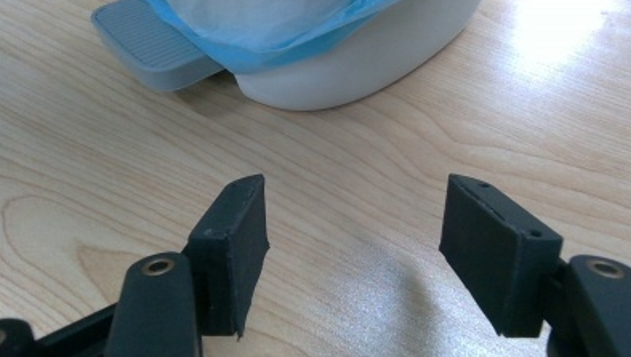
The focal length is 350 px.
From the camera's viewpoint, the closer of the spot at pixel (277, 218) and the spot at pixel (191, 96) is the spot at pixel (277, 218).
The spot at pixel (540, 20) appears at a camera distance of 20.8 cm.
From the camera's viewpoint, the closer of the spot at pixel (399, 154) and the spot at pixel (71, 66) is the spot at pixel (399, 154).
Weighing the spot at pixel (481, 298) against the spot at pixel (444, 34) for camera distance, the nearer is the spot at pixel (481, 298).
